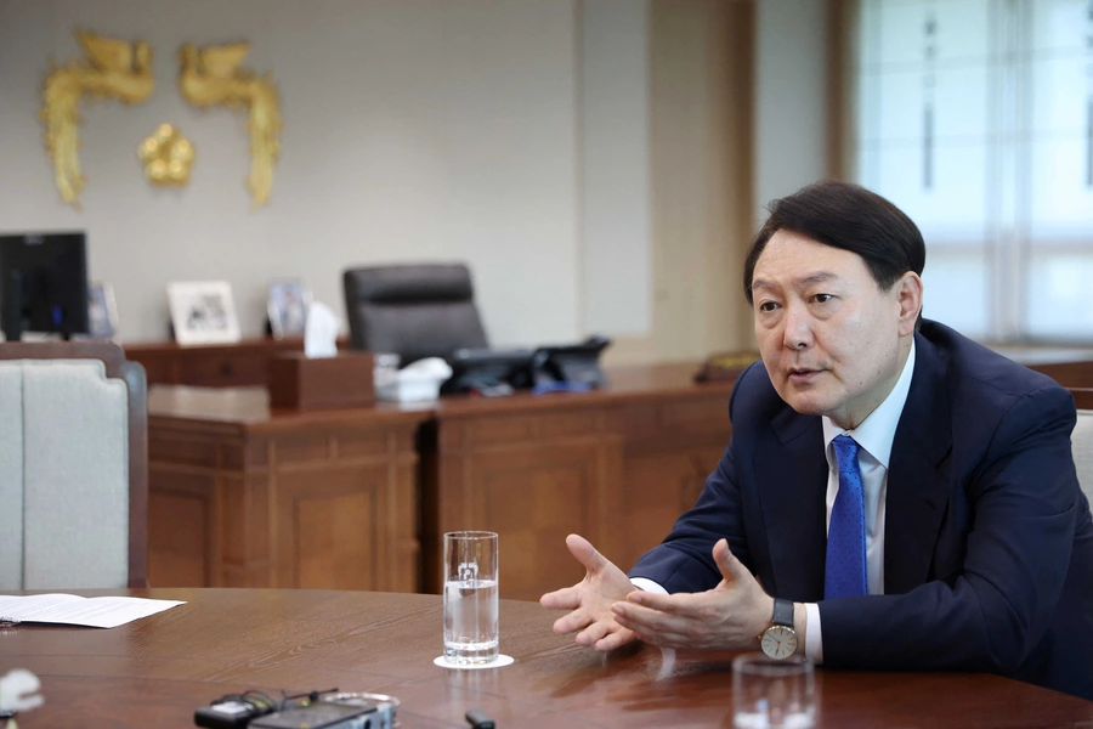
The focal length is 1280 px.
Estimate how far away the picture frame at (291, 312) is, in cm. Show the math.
Edge pixels: (289, 277), (289, 337)
Physical span ≈ 32.9 cm
Apparent span = 337 - 277 = 60 px
Depth = focal length * physical span / apparent span = 1280 * 32.9 / 60 = 701.9 cm
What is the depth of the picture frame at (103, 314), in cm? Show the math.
Edge pixels: (104, 282), (104, 339)
Physical span ≈ 29.0 cm
Apparent span = 339 - 282 = 57 px
Depth = focal length * physical span / apparent span = 1280 * 29.0 / 57 = 651.2 cm
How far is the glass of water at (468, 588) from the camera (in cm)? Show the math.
Edge pixels: (471, 530), (470, 663)
Physical span ≈ 15.4 cm
Apparent span = sqrt((471 - 470)^2 + (663 - 530)^2) = 133 px
Depth = focal length * physical span / apparent span = 1280 * 15.4 / 133 = 148.2 cm
